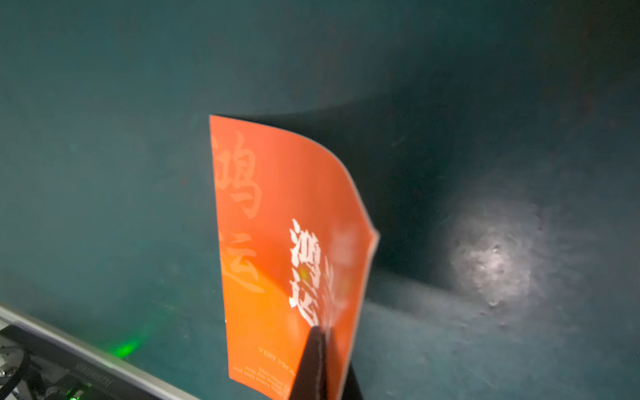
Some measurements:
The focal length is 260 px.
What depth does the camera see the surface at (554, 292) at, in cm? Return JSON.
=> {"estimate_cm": 9.1}
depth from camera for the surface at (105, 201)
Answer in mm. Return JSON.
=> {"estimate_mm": 139}
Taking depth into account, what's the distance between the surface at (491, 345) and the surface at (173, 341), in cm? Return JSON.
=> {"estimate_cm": 17.1}
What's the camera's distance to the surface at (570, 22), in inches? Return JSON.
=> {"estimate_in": 2.7}
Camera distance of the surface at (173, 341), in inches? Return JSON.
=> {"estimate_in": 6.3}
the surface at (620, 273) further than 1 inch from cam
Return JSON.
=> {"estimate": true}
